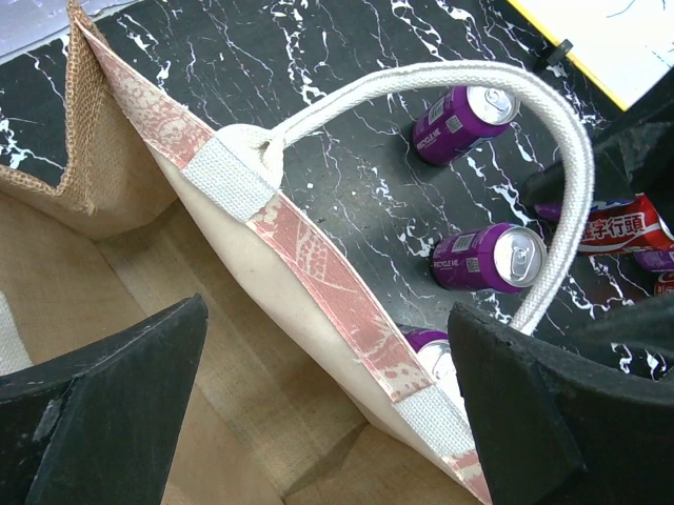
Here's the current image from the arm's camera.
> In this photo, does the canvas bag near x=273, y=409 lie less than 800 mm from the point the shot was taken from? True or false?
true
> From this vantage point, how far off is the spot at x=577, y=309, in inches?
roughly 20 in
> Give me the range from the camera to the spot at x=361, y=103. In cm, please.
roughly 47 cm
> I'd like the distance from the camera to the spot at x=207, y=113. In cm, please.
roughly 43 cm
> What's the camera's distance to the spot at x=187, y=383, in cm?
roughly 13 cm
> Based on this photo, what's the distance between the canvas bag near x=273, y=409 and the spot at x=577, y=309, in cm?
roughly 38 cm
